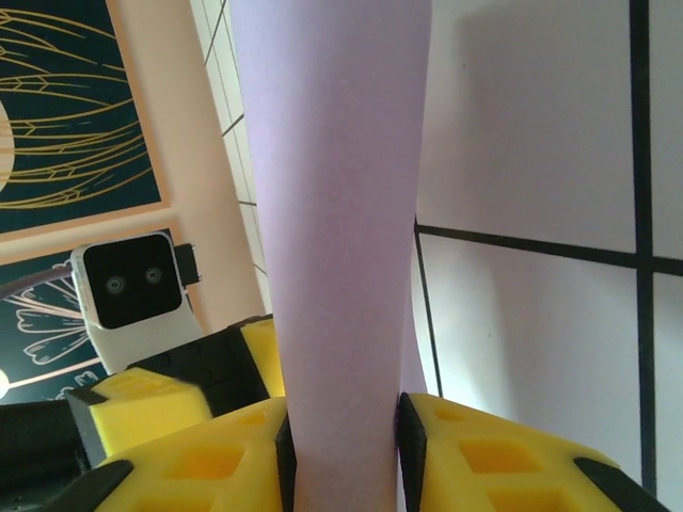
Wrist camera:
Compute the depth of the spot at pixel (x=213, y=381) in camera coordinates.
about 0.198 meters
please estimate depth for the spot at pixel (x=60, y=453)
about 0.224 meters
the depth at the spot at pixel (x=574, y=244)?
about 0.115 meters
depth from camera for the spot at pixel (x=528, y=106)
about 0.116 meters
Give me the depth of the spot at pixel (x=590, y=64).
about 0.098 meters
